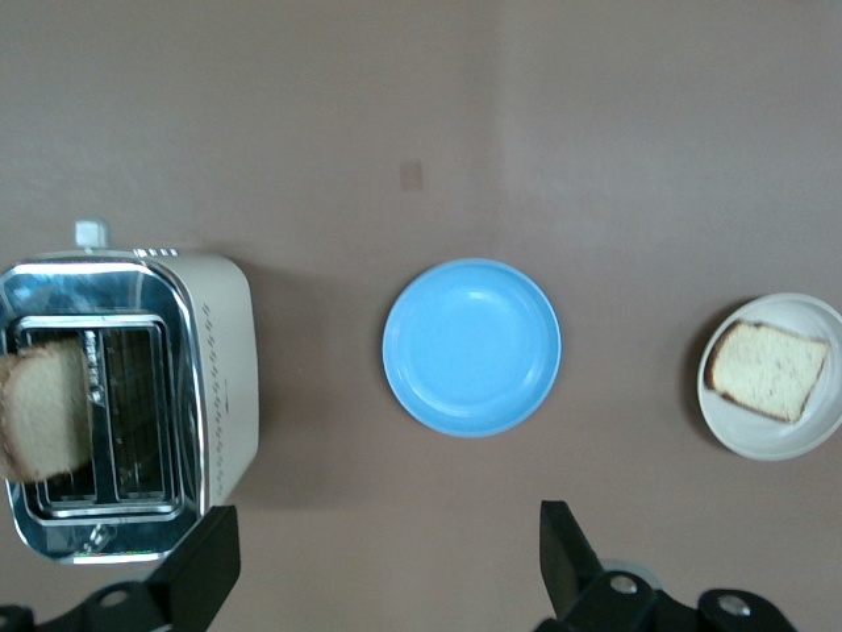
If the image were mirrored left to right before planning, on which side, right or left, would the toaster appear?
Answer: Right
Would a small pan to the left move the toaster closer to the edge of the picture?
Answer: No
